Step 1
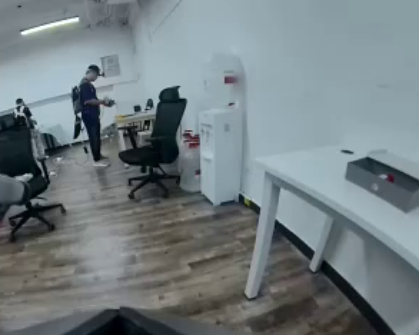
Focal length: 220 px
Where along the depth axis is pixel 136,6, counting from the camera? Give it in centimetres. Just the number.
348
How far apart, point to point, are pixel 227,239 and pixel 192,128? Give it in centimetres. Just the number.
164
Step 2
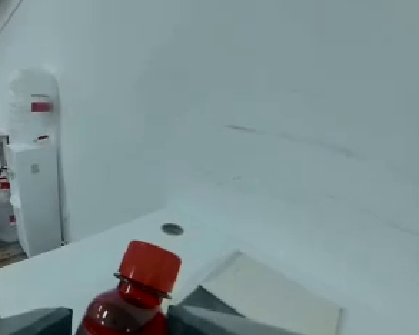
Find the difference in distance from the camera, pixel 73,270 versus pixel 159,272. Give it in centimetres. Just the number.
25
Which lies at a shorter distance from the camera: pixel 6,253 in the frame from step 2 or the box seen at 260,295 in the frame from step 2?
box seen at 260,295 in the frame from step 2
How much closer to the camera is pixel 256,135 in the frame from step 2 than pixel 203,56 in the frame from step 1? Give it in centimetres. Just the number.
161
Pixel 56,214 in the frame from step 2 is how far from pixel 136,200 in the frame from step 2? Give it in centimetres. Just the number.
78
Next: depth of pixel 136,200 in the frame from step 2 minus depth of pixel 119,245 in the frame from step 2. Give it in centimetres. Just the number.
34
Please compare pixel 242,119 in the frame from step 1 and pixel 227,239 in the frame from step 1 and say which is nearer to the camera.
pixel 227,239 in the frame from step 1
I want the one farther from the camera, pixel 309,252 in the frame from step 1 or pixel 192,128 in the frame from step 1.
pixel 192,128 in the frame from step 1
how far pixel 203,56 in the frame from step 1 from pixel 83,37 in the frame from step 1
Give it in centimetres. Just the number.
351
